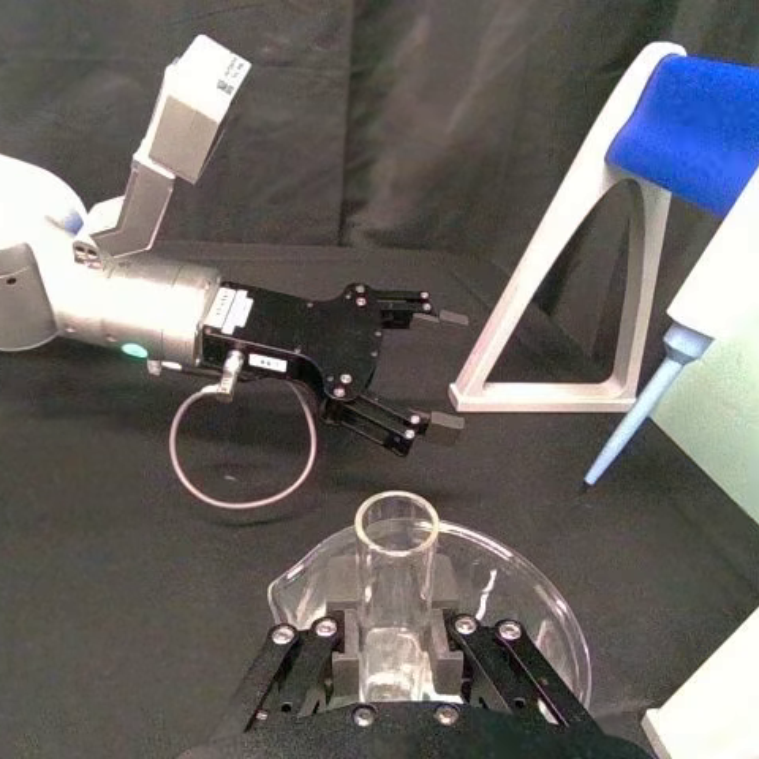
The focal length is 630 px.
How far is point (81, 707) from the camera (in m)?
0.273
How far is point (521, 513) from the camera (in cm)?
42.0
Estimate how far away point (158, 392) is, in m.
0.477
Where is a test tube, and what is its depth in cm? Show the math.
Position in the image: (394, 522)
Opposite edges: (361, 596), (431, 594)
Size in the image = sqrt((431 - 361)^2 + (596 - 594)^2) = 70 px
True size ≈ 1.6 cm
Depth = focal length * true size / size in the image = 630 * 1.6 / 70 = 14.4 cm
